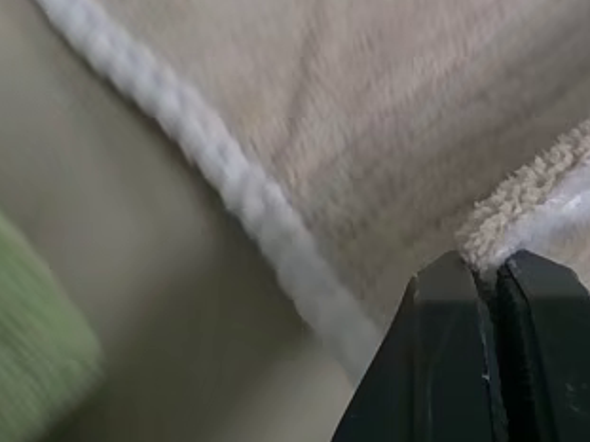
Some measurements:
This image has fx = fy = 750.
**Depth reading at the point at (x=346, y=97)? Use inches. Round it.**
7 inches

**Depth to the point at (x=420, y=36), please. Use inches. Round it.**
7 inches

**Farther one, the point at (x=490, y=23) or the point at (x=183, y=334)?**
the point at (x=490, y=23)

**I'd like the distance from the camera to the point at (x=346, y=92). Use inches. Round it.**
7 inches

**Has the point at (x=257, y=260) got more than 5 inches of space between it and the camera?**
yep

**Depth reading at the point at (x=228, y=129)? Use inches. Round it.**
7 inches

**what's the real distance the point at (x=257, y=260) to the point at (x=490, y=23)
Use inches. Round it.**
3 inches

